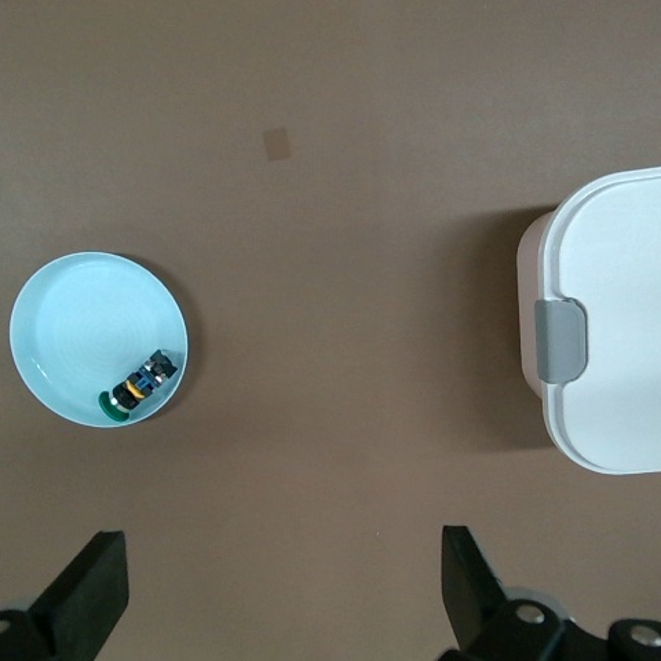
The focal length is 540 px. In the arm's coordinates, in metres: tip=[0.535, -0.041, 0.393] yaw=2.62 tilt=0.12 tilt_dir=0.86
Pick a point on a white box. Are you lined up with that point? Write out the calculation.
White box: at (646, 332)
Spot straight below the gripper: (319, 317)
Gap right in the picture ≈ 0.254 m
Gap up in the picture ≈ 0.011 m, after correcting for the viewing angle (in raw pixels, the point is below the landing spot)
Picture right, in the arm's axes = (cos(yaw), sin(yaw)) = (cos(2.62), sin(2.62)) = (-0.867, 0.498)
Picture up, in the arm's axes = (-sin(yaw), cos(yaw)) = (-0.498, -0.867)
Move = gap right · picture right + gap up · picture up = 0.254 · (-0.867, 0.498) + 0.011 · (-0.498, -0.867) = (-0.226, 0.117) m
Target = tip + move = (0.535, -0.041) + (-0.226, 0.117) = (0.309, 0.076) m
Length of the move = √((-0.226)² + 0.117²) = 0.254 m
Lined up (within 0.02 m)? 0.254 ≥ 0.02, so no
